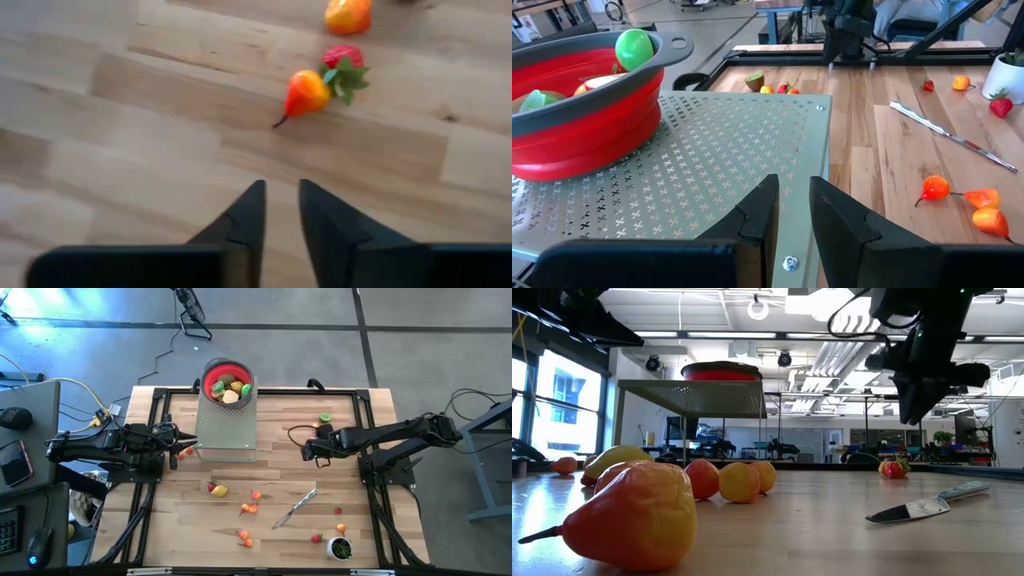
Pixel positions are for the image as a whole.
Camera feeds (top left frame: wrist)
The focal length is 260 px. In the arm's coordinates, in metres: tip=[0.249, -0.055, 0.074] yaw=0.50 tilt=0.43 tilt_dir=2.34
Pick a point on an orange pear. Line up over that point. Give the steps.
Orange pear: pixel (304, 94)
Where the gripper would land: (289, 173)
Gap right in the picture ≈ 0.011 m
Gap up in the picture ≈ 0.056 m
Picture right, in the arm's axes = (cos(yaw), sin(yaw)) = (cos(0.50), sin(0.50)) = (0.878, 0.479)
Picture up, in the arm's axes = (-sin(yaw), cos(yaw)) = (-0.479, 0.878)
Move = gap right * picture right + gap up * picture up = 0.011 * (0.878, 0.479) + 0.056 * (-0.479, 0.878) = (-0.017, 0.054) m
New position = tip + move = (0.249, -0.055) + (-0.017, 0.054) = (0.232, -0.001) m
Length of the move = sqrt((-0.017)^2 + 0.054^2) = 0.057 m
Lined up already (within 0.02 m)? 0.057 >= 0.02, so no
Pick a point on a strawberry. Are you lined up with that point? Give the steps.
Strawberry: pixel (342, 67)
Where the gripper would land: (289, 173)
Gap right in the picture ≈ 0.036 m
Gap up in the picture ≈ 0.073 m
Picture right, in the arm's axes = (cos(yaw), sin(yaw)) = (cos(0.50), sin(0.50)) = (0.878, 0.479)
Picture up, in the arm's axes = (-sin(yaw), cos(yaw)) = (-0.479, 0.878)
Move = gap right * picture right + gap up * picture up = 0.036 * (0.878, 0.479) + 0.073 * (-0.479, 0.878) = (-0.003, 0.081) m
New position = tip + move = (0.249, -0.055) + (-0.003, 0.081) = (0.246, 0.026) m
Length of the move = sqrt((-0.003)^2 + 0.081^2) = 0.081 m
Lined up (within 0.02 m)? 0.081 >= 0.02, so no
